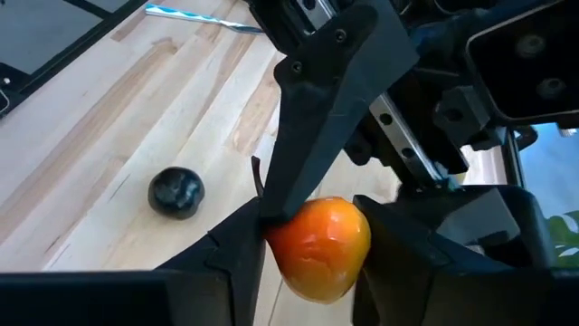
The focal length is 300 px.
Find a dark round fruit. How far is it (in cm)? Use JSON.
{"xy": [175, 192], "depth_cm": 30.5}
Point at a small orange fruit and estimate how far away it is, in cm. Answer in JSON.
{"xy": [318, 246], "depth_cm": 8.3}
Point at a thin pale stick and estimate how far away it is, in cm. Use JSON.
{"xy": [194, 17], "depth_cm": 50.8}
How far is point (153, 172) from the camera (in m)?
0.352
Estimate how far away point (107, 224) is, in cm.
30.9
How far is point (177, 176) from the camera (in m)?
0.312
